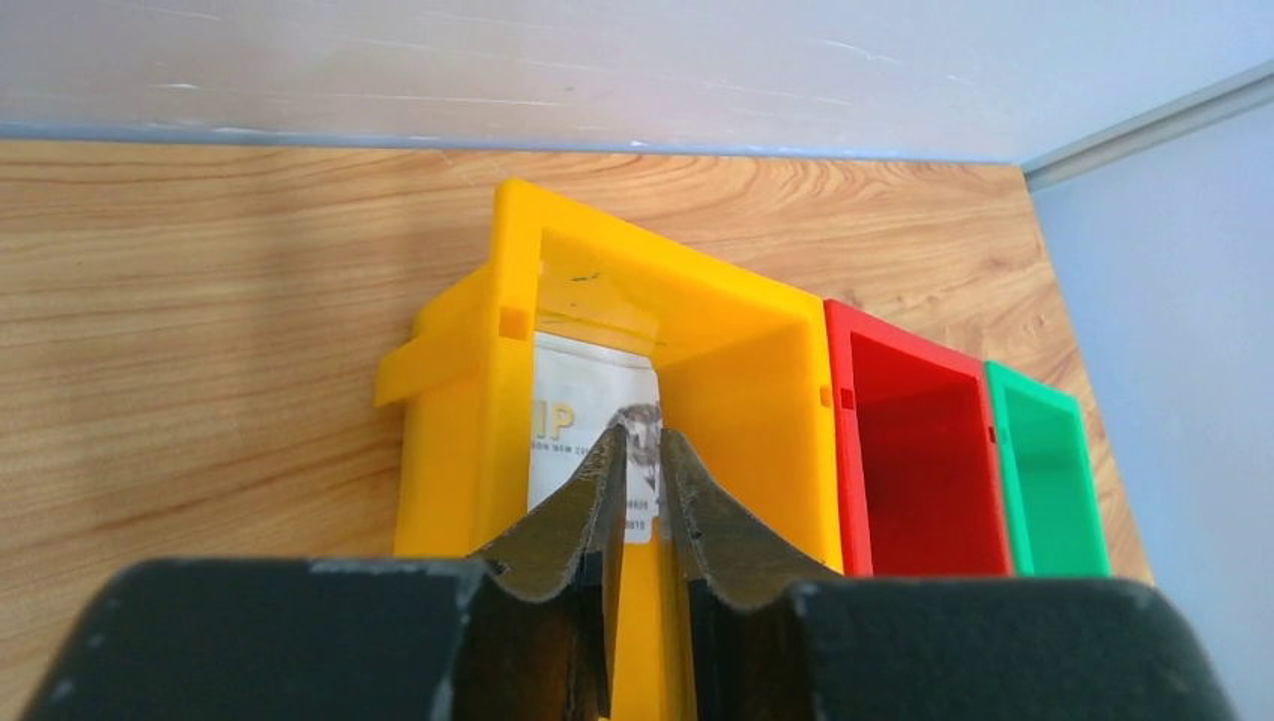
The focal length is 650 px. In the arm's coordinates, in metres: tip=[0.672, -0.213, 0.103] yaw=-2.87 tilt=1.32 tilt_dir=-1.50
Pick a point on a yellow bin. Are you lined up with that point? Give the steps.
Yellow bin: pixel (451, 376)
Spot straight below the gripper: (489, 489)
Error right in the image ≈ -0.037 m
Error up in the image ≈ 0.016 m
Image right, in the arm's axes = (cos(yaw), sin(yaw)) = (cos(-2.87), sin(-2.87)) = (-0.963, -0.268)
Image up, in the arm's axes = (-sin(yaw), cos(yaw)) = (0.268, -0.963)
Move = error right × image right + error up × image up = -0.037 × (-0.963, -0.268) + 0.016 × (0.268, -0.963) = (0.040, -0.005) m
Goal = tip + move = (0.672, -0.213) + (0.040, -0.005) = (0.712, -0.218) m
Distance to move = √(0.040² + (-0.005)²) = 0.040 m
Lined up (within 0.02 m)? 0.040 ≥ 0.02, so no
